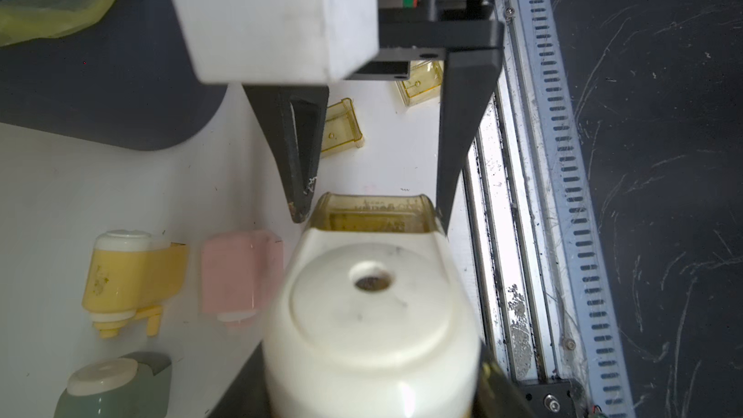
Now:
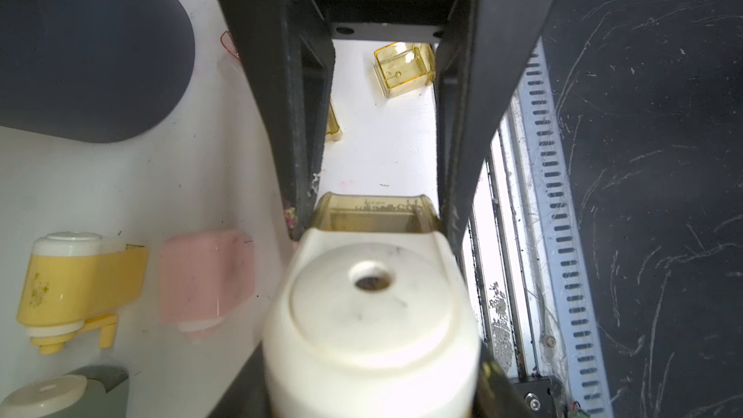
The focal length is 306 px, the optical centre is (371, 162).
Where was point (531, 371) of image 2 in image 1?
[551, 374]
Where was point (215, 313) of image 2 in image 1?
[250, 306]
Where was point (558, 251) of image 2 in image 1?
[578, 255]
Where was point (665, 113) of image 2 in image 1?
[690, 117]
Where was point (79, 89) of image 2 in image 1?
[135, 104]
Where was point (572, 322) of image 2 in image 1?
[592, 326]
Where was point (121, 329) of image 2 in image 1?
[165, 319]
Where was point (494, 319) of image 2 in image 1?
[513, 321]
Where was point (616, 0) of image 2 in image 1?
[637, 5]
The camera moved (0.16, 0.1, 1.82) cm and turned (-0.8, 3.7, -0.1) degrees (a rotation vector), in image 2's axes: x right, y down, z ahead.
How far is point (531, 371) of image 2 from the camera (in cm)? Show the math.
Match in image 1: (551, 374)
Lens distortion: small, but non-square pixels can throw off triangulation
Depth by eye ≈ 30.6 cm
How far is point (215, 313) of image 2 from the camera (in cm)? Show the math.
Match in image 1: (250, 306)
Lens distortion: small, but non-square pixels can throw off triangulation
Depth by eye ≈ 23.9 cm
